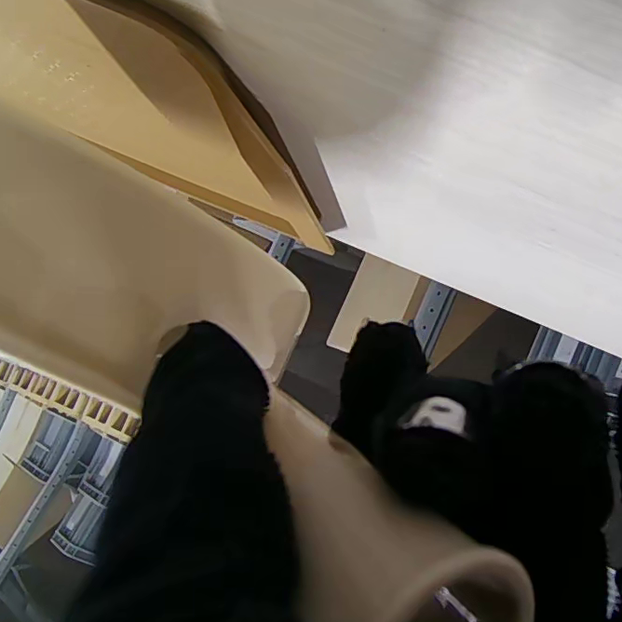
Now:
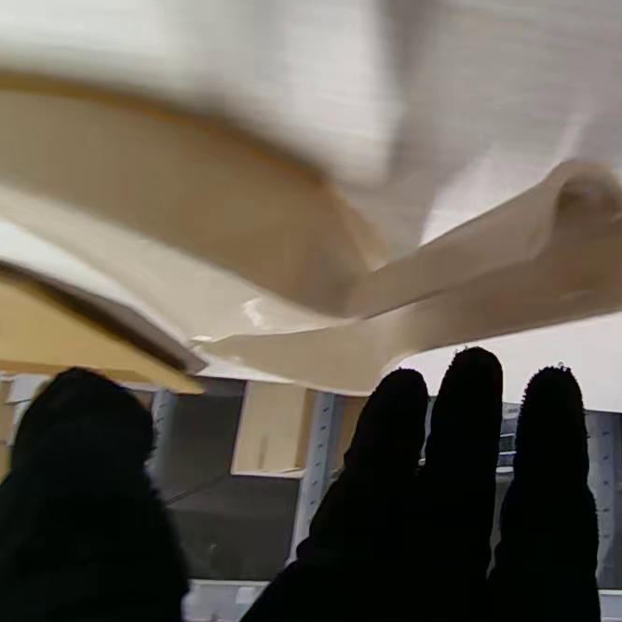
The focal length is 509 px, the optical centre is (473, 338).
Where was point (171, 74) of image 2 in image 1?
out of view
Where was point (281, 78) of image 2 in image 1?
out of view
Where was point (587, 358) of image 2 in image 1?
out of view
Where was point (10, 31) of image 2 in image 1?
out of view
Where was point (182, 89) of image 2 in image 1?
out of view
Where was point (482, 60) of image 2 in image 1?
out of view
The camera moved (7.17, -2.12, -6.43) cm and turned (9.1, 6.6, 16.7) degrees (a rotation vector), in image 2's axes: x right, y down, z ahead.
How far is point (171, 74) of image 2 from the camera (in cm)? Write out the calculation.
Match in image 1: out of view, so can't triangulate
Estimated depth ≈ 13.5 cm
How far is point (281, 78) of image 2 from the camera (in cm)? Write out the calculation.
Match in image 1: out of view, so can't triangulate
Estimated depth ≈ 13.3 cm
